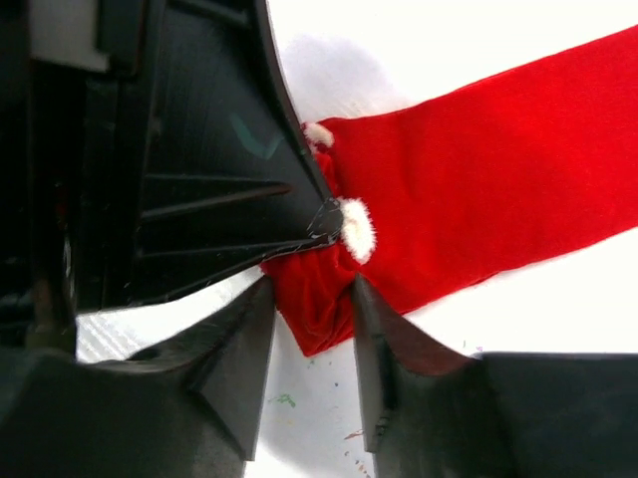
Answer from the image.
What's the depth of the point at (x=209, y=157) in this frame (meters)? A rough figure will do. 0.09
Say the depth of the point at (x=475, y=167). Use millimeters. 152
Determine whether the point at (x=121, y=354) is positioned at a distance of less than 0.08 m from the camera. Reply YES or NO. NO.
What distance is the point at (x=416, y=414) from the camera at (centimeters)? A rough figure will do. 5
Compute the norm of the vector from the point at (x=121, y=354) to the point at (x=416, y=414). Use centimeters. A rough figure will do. 14
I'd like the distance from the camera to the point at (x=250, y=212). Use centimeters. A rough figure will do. 11
